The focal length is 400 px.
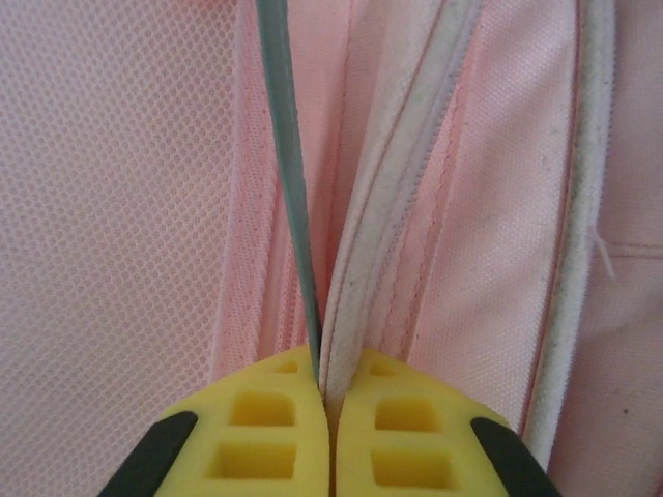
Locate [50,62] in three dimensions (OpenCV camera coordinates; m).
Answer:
(-0.068, -0.045, 0.097)

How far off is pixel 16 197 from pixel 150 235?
3.5 cm

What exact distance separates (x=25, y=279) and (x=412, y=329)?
10.0 centimetres

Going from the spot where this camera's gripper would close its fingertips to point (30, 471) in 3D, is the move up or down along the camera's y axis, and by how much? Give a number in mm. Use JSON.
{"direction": "down", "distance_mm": 29}

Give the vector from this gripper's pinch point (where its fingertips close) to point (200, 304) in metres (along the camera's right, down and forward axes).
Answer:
(-0.034, -0.015, 0.007)

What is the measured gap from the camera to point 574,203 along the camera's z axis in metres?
0.11

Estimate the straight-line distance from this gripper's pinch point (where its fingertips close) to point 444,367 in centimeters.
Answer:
3.2

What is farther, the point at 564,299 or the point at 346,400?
the point at 564,299

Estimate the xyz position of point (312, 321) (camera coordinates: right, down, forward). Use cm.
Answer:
(-0.3, 1.5, 8.2)

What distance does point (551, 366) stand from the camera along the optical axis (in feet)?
0.35

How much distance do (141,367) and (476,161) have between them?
0.337 feet

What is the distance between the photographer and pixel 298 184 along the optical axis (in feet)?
0.24

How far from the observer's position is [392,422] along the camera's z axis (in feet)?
0.23

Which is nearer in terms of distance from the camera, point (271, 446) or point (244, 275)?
point (271, 446)

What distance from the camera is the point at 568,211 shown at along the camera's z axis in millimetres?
107

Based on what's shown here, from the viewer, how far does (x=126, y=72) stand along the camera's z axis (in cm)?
9.8

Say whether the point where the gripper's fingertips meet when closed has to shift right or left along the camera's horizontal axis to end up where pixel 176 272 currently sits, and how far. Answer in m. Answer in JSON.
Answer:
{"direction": "left", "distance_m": 0.040}

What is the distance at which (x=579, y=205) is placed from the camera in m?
0.11

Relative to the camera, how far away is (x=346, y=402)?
0.07 m

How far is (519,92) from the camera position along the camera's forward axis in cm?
10.6

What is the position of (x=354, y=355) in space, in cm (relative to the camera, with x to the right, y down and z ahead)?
(0.5, 1.9, 7.3)

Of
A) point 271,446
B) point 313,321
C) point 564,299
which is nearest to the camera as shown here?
point 271,446

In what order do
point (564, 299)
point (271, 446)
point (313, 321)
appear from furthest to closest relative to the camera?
point (564, 299) → point (313, 321) → point (271, 446)

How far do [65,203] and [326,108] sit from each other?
0.228ft

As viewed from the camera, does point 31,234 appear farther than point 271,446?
Yes

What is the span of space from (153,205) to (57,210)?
0.03 m
